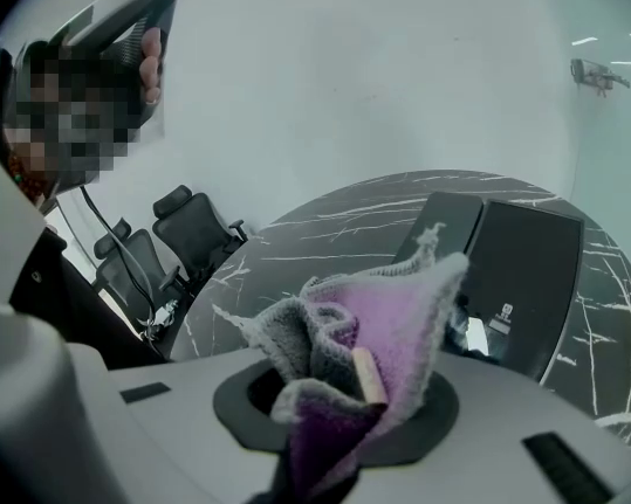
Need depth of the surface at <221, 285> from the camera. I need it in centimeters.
37.2
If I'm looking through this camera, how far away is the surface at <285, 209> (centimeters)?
107.5
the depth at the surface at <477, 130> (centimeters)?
40.0
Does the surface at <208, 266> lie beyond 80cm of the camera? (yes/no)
Yes.
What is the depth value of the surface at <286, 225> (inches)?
20.1
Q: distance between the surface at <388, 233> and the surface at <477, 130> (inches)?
24.2
